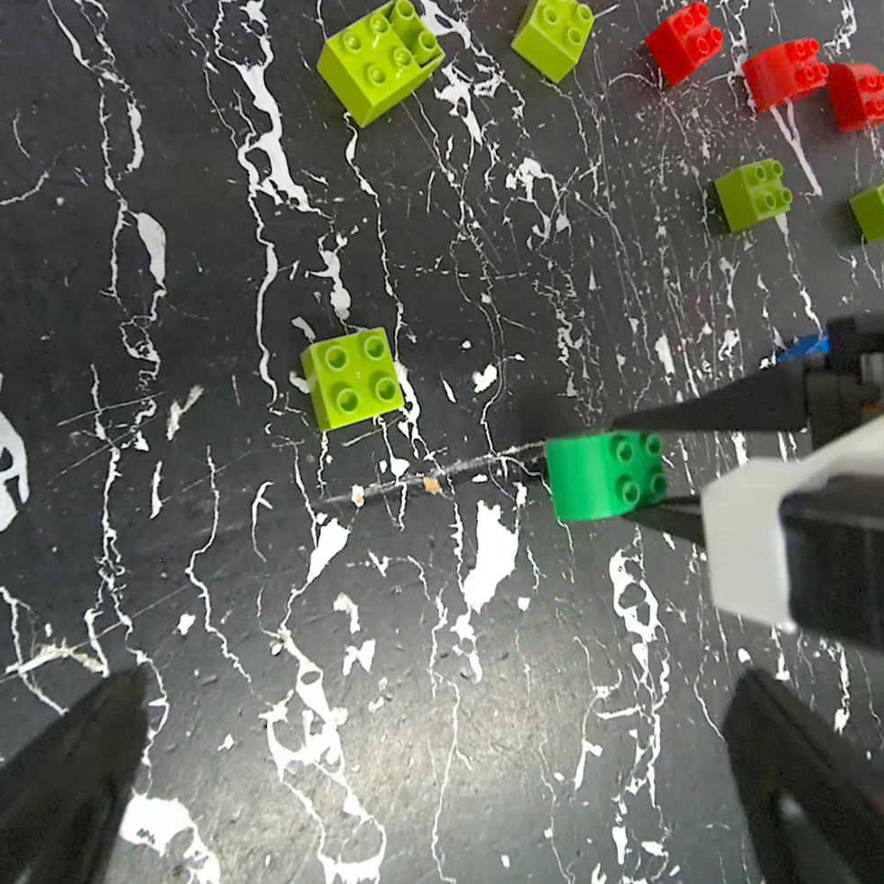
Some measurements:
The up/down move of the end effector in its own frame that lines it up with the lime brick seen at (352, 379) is 2 centimetres down.
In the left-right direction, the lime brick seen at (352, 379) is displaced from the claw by 3 centimetres left.
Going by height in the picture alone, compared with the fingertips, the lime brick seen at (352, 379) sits higher.
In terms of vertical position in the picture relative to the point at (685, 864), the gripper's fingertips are further up.
